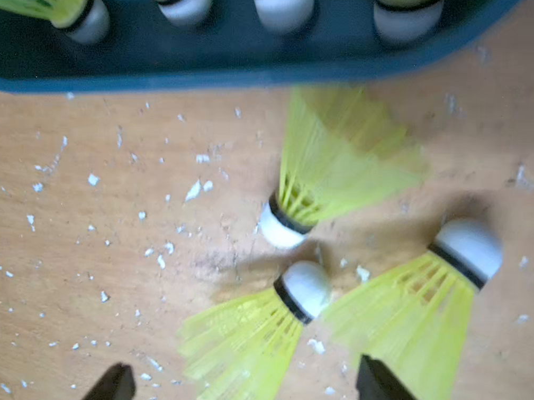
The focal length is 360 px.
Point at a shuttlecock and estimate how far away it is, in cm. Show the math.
Location: (238, 340)
Edges: (205, 311), (291, 358)
Size in pixels = sqrt((291 - 205)**2 + (358 - 311)**2) = 98 px
Physical size ~ 5.3 cm
Distance = focal length * physical size / size in pixels = 360 * 5.3 / 98 = 19.5 cm
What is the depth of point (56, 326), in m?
0.268
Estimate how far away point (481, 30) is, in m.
0.098
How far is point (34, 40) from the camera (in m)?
0.189
